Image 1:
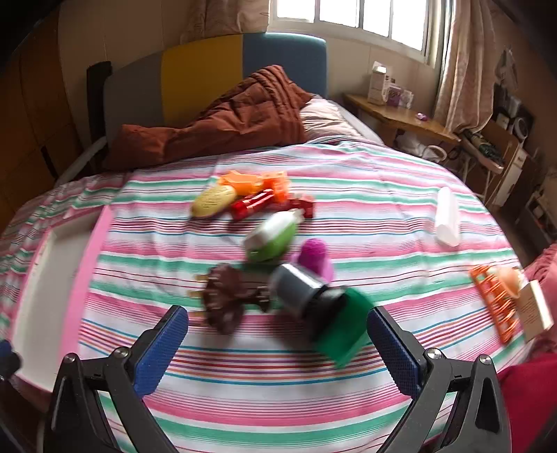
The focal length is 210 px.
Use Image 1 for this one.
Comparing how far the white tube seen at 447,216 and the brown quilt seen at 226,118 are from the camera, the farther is the brown quilt.
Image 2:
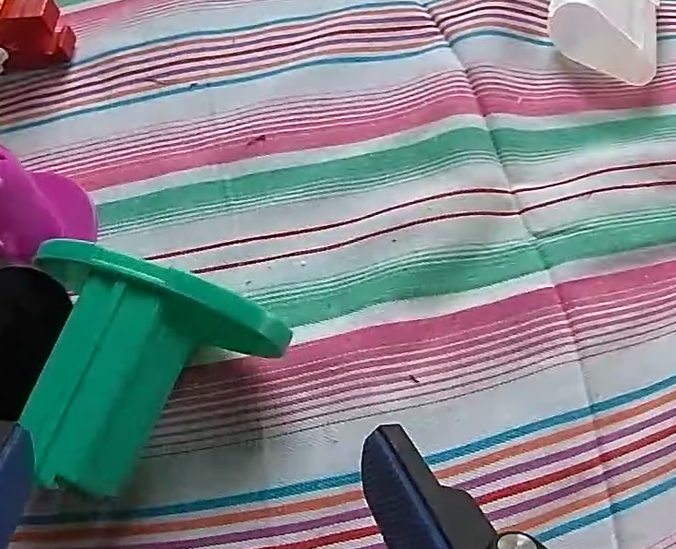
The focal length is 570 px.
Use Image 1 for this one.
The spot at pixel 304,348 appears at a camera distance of 7.1 inches.
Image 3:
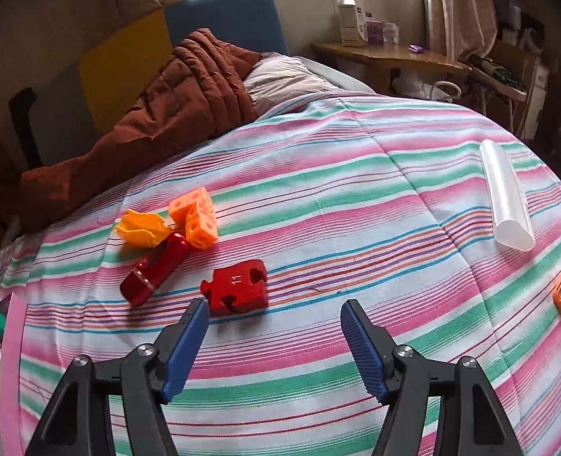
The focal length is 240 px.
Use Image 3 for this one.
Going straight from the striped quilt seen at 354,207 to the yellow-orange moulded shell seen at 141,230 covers 7.5 inches.
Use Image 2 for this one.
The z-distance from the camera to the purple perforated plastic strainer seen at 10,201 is 5.6 inches.
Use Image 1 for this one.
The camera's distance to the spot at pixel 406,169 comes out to 16.6 inches.
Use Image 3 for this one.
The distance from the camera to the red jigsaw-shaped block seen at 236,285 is 6.0 inches.
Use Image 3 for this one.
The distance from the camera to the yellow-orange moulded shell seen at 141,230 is 7.6 inches.
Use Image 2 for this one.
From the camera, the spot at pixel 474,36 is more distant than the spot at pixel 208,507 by 3.3 inches.
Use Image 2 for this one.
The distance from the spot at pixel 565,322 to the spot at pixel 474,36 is 4.9 inches.
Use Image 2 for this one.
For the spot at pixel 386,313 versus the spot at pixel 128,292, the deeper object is the spot at pixel 386,313.
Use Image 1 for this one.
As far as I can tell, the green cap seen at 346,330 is 6.2 inches from the camera.
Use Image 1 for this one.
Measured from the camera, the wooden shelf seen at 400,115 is 29.4 inches away.
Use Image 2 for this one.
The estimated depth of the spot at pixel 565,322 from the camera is 6.6 inches.
